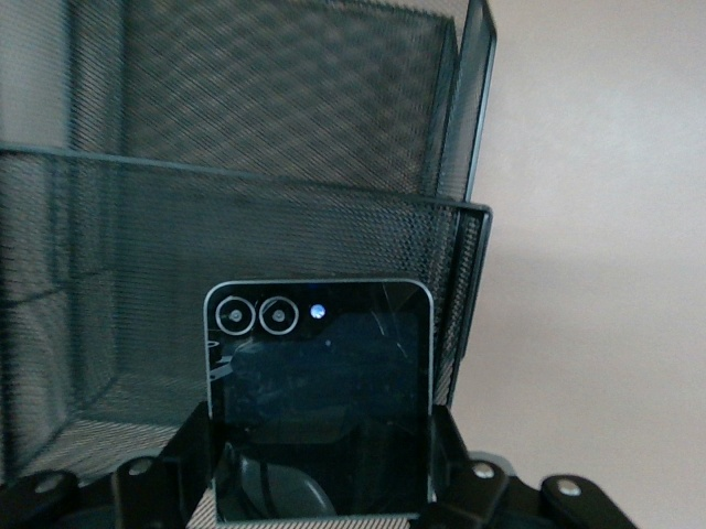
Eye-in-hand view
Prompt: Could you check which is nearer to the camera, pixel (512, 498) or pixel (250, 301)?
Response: Pixel (512, 498).

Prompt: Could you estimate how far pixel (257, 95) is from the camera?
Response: Approx. 32.5 cm.

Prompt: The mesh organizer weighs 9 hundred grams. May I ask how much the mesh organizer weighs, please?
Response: 9 hundred grams

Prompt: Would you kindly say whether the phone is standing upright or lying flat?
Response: The phone is standing upright.

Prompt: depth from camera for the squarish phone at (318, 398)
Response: Approx. 14.5 cm.

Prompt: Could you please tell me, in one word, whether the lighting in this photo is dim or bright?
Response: Dim

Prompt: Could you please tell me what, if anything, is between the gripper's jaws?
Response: A dark, glossy phone is between the gripper's jaws.

